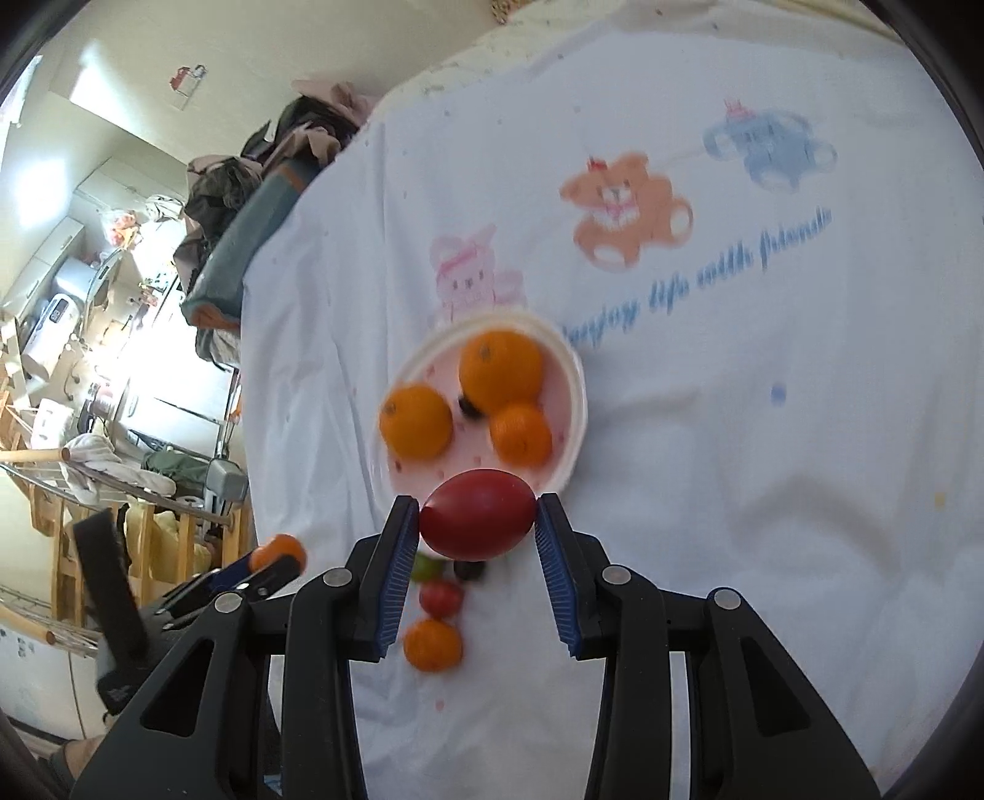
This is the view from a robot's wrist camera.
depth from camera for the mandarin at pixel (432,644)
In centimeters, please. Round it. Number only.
23
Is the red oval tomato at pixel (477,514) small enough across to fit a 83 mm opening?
Yes.
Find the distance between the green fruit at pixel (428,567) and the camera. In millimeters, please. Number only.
263
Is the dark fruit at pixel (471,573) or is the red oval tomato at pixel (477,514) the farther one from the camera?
dark fruit
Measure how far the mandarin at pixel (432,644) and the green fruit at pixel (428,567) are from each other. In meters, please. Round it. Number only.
0.06
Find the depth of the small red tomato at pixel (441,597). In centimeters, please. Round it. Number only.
24
